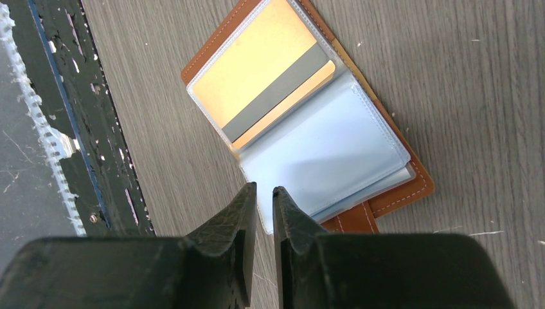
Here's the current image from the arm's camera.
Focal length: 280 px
Quick one: depth of the card holder at (321, 148) (m)? Format: JSON
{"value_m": 0.168}

How much distance separates the camera from the gold card at (257, 84) (m)? Format: JSON
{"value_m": 0.175}

camera to the spot at (320, 181) distance pls
(Unit: m) Format: JSON
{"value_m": 0.169}

Depth reading at the spot at (112, 46) (m)? Format: JSON
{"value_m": 0.234}

camera to the spot at (329, 37) distance pls
(Unit: m) Format: JSON
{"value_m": 0.160}

How far back from the lens is the spot at (527, 225) (m)? Format: JSON
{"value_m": 0.148}

